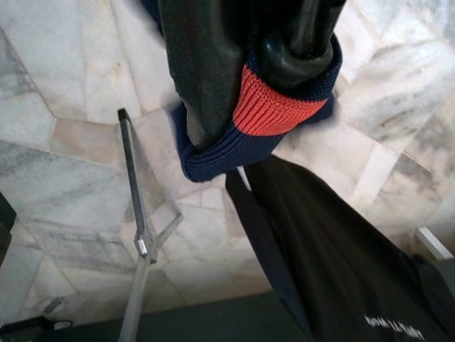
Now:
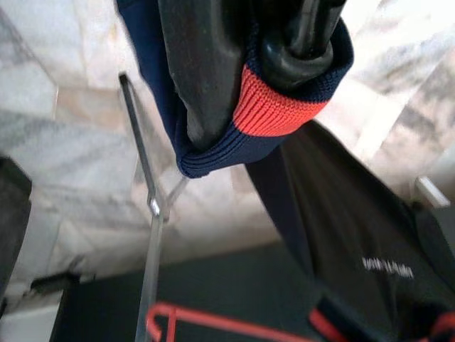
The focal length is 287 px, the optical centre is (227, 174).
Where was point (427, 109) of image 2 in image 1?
[423, 158]
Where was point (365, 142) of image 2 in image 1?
[362, 189]
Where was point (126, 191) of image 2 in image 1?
[115, 229]
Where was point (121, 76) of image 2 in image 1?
[120, 111]
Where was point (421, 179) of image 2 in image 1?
[421, 229]
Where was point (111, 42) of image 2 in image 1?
[114, 78]
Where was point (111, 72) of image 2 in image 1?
[111, 107]
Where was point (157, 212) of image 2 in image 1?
[144, 252]
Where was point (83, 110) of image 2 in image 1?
[79, 143]
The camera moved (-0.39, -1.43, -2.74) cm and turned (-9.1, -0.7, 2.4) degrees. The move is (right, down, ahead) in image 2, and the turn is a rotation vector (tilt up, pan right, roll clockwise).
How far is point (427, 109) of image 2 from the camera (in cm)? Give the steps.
Same point in image 1: (423, 158)
Lens distortion: small
With the camera's turn undone = (423, 158) rotated by (9.1, 0.7, -2.4) degrees = (431, 102)
Disparity in y = 102 - 109 = -7 px, too small to triangulate
Depth by eye ≈ 101.4 cm
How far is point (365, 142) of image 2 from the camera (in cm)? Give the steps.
Same point in image 1: (362, 189)
Lens distortion: small
With the camera's turn undone = (362, 189) rotated by (9.1, 0.7, -2.4) degrees = (367, 137)
Disparity in y = 137 - 142 = -5 px, too small to triangulate
Depth by eye ≈ 107.6 cm
